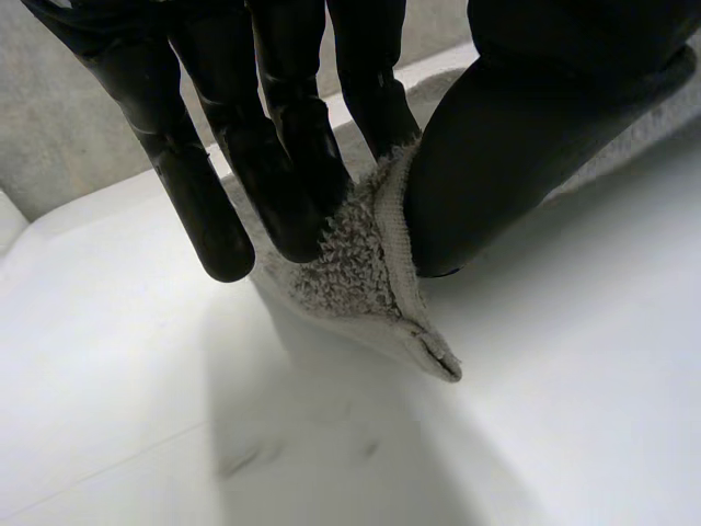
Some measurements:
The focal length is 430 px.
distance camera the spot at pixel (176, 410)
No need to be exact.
Roughly 215mm.
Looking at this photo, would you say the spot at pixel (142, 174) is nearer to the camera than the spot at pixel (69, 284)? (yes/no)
No.
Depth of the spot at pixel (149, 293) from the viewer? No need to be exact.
Roughly 319mm.
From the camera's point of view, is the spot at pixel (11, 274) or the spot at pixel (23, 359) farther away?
The spot at pixel (11, 274).
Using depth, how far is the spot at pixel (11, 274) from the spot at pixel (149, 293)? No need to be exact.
Roughly 241mm.
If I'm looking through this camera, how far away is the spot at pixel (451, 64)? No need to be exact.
Roughly 635mm.
